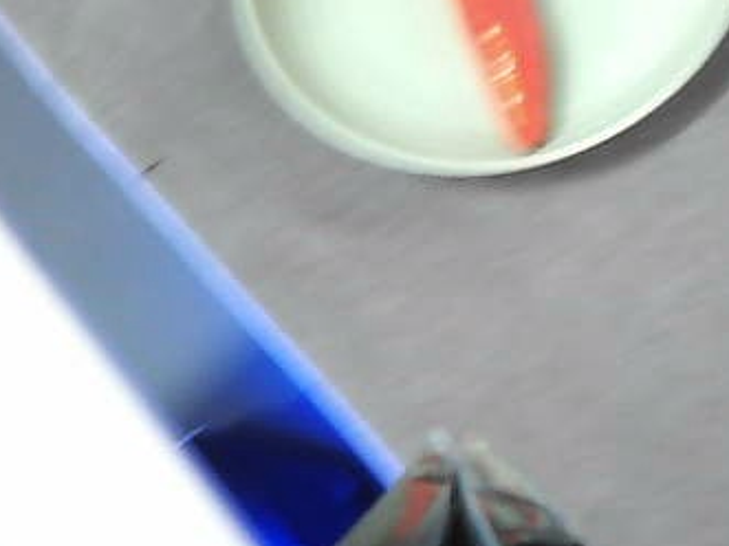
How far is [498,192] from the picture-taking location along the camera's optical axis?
0.374 meters

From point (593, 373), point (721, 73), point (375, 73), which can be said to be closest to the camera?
point (593, 373)

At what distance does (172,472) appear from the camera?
0.363 meters

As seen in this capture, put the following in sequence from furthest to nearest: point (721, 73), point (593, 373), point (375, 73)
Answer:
1. point (375, 73)
2. point (721, 73)
3. point (593, 373)

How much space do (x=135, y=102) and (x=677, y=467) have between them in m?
0.258

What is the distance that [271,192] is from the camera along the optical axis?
394 mm

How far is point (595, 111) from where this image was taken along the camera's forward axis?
367mm

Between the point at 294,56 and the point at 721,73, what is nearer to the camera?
the point at 721,73

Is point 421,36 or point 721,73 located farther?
point 421,36

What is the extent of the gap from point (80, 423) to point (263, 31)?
165 millimetres

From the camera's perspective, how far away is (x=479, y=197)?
0.376 m

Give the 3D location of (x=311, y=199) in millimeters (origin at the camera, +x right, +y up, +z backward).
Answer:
(-20, 29, -390)

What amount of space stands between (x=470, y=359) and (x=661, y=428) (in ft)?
0.234

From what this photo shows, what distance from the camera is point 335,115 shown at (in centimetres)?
38.4

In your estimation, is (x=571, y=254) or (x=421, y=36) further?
(x=421, y=36)

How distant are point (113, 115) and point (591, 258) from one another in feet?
0.670

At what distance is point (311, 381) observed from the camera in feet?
1.208

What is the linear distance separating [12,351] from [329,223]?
0.128m

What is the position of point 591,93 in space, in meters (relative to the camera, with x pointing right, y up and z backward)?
(0.087, 0.069, -0.375)

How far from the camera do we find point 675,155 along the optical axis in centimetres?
36.3

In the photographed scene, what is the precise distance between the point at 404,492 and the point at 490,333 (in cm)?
24.8

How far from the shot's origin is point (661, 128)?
36.8 cm

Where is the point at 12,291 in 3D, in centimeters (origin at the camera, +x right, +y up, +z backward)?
(-13.5, -0.7, -40.0)
